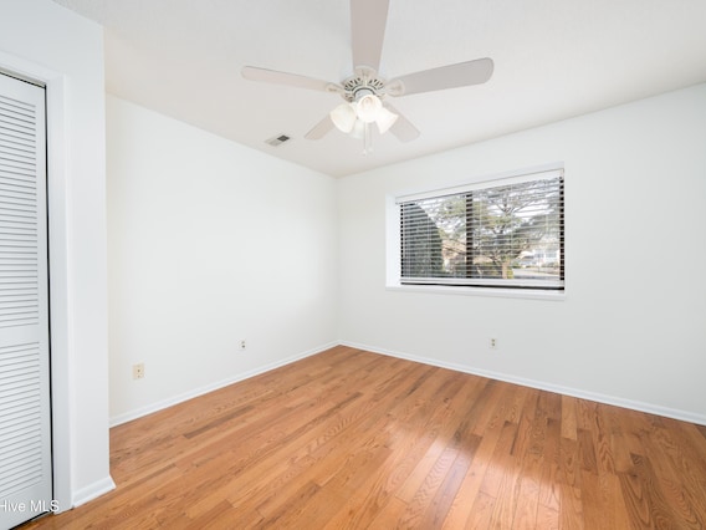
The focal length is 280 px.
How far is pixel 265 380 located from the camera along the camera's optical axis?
2877 millimetres

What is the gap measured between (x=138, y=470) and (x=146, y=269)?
1387 millimetres

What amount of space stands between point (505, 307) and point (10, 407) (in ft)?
11.3

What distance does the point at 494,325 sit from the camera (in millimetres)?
2915

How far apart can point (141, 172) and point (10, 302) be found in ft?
4.36

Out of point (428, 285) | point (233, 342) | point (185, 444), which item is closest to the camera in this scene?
point (185, 444)

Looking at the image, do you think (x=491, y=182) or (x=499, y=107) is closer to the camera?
(x=499, y=107)

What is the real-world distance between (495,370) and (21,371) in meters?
3.42

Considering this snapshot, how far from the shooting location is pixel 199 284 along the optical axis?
259cm

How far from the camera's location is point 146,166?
223 cm

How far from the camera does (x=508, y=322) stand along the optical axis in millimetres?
2832

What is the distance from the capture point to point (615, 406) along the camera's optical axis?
92.8 inches

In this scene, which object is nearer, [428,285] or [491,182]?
[491,182]

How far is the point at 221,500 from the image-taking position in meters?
1.41

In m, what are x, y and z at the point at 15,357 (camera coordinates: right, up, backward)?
(-1.53, -0.42, -1.25)

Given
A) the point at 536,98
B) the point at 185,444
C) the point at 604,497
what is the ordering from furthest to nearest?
1. the point at 536,98
2. the point at 185,444
3. the point at 604,497

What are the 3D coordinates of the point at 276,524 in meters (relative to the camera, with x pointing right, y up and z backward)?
(-0.35, -1.18, -1.29)

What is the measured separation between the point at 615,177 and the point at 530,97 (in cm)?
97

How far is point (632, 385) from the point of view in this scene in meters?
2.31

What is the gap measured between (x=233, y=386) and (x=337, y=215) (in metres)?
2.53

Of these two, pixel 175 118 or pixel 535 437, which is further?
pixel 175 118

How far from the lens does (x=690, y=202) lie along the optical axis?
212 cm

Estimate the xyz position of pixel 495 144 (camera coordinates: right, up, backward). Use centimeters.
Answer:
(141, 119, -287)
